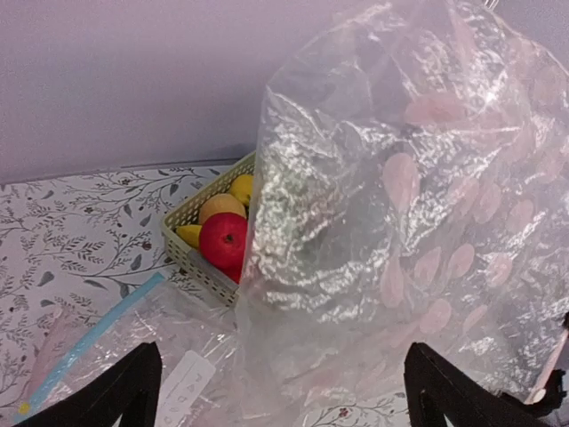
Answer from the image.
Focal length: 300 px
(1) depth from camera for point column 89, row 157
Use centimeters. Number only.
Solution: 48.8
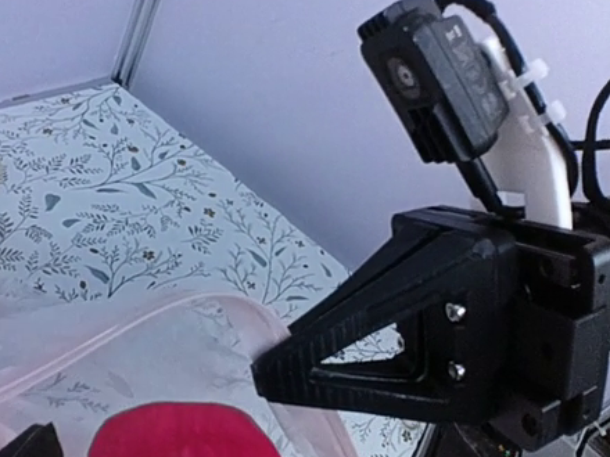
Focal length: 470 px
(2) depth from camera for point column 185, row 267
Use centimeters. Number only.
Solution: 53.0
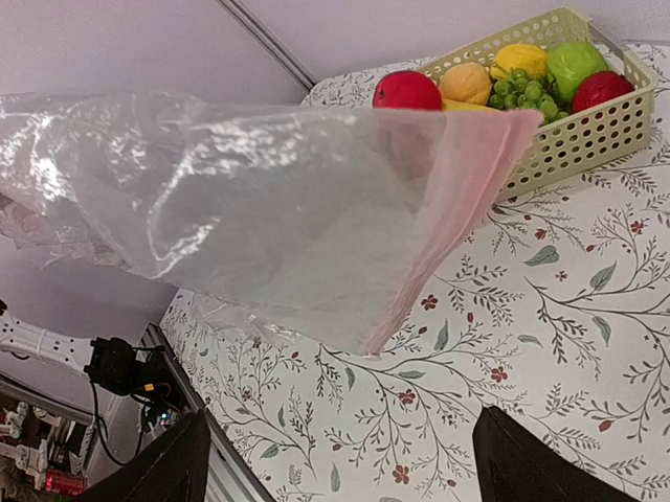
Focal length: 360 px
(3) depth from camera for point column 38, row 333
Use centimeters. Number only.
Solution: 43.6
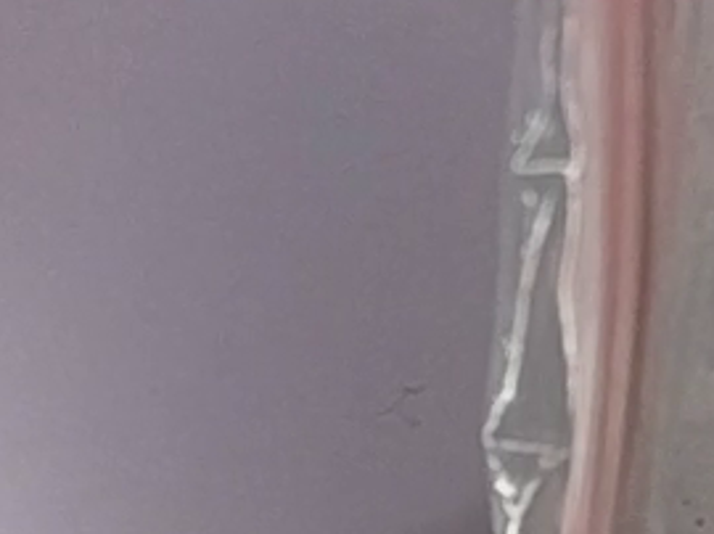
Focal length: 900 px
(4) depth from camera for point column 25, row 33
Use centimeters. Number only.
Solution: 80.7
